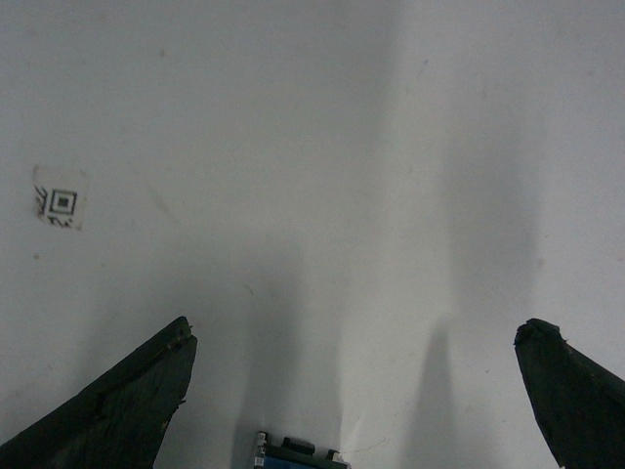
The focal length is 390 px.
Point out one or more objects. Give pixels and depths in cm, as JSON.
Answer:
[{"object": "small square code sticker", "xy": [61, 203], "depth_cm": 12.5}]

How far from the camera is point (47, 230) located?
124mm

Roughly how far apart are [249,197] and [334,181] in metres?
0.030

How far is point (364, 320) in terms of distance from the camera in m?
0.132

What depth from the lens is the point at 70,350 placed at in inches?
4.74

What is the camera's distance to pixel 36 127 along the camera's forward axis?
12.7 centimetres

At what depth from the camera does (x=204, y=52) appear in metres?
0.137

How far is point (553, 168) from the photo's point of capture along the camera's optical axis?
0.149 meters

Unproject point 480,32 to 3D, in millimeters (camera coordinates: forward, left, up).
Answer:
(152, -63, 82)

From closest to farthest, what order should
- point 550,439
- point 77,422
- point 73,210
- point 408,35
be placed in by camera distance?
point 77,422
point 550,439
point 73,210
point 408,35

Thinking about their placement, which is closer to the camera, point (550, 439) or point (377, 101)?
point (550, 439)

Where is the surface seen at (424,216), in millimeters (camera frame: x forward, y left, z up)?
(139, -37, 9)

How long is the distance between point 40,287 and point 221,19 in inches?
4.29

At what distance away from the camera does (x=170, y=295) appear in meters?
0.126

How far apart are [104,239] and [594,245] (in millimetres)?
174

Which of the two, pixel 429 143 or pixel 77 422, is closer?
pixel 77 422

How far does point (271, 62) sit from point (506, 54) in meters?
0.092

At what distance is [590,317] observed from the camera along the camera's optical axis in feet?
0.469
